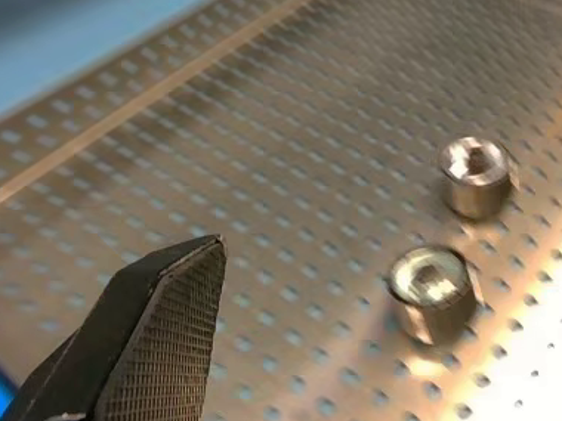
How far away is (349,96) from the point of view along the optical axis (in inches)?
14.12

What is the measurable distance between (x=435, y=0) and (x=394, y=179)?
0.184 m

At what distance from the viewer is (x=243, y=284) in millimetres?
282

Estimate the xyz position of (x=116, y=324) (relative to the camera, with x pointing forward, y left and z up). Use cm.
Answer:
(7.5, 2.0, -1.4)

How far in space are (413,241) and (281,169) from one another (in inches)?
3.35

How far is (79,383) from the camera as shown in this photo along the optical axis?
67mm

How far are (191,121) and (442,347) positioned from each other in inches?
7.77

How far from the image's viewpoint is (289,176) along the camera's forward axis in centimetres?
32.3

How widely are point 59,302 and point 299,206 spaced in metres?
0.121

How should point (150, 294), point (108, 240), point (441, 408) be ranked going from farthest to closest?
1. point (108, 240)
2. point (441, 408)
3. point (150, 294)

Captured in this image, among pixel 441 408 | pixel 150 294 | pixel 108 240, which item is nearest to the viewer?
pixel 150 294

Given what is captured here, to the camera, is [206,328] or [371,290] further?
[371,290]

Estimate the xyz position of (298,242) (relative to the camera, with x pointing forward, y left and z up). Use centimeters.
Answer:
(29.4, -0.9, -1.6)

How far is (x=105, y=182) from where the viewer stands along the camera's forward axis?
0.329 meters

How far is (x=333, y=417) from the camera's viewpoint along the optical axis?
0.238 metres

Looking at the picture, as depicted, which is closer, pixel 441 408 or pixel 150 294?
pixel 150 294

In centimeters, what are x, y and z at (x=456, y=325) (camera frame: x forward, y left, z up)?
(25.0, -7.6, -5.0)

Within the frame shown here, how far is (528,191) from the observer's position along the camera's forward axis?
0.987 ft

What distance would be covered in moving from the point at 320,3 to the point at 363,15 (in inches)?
1.37

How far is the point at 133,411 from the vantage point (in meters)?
0.071

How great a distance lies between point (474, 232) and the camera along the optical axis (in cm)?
28.6

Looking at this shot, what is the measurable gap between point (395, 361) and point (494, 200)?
0.320 ft

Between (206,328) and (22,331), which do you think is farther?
(22,331)
